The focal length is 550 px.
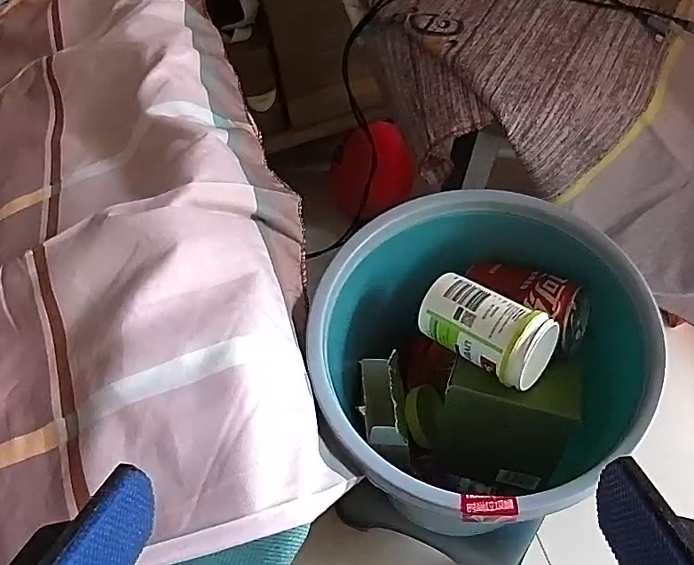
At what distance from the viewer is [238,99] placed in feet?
1.355

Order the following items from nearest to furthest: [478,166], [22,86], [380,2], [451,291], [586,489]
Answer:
[586,489] → [451,291] → [22,86] → [380,2] → [478,166]

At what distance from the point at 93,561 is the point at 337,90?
0.827 meters

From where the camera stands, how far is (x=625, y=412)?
1.041 ft

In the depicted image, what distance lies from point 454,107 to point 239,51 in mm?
437

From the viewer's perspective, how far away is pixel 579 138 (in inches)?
16.50

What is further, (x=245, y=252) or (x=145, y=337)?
(x=245, y=252)

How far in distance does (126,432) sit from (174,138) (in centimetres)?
19.0

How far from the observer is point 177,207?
301 mm

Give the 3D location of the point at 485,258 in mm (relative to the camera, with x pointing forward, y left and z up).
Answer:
(428, -110, 20)

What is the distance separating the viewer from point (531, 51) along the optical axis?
16.55 inches

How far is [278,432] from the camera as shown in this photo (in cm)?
24.9

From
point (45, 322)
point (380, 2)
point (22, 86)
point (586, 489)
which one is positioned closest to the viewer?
point (586, 489)

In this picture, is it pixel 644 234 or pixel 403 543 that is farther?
pixel 403 543

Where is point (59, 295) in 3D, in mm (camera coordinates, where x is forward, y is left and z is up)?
(294, 172, -6)

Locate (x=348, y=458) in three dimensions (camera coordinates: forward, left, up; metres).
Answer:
(0.297, 0.000, -0.099)

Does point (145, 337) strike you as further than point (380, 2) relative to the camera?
No

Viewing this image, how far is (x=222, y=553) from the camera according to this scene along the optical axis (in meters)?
0.213

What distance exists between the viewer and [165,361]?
26.2 cm

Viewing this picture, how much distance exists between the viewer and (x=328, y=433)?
12.09 inches

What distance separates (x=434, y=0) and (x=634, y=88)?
0.678 feet

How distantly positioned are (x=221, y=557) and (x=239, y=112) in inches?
12.48

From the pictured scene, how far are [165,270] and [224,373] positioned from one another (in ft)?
0.225
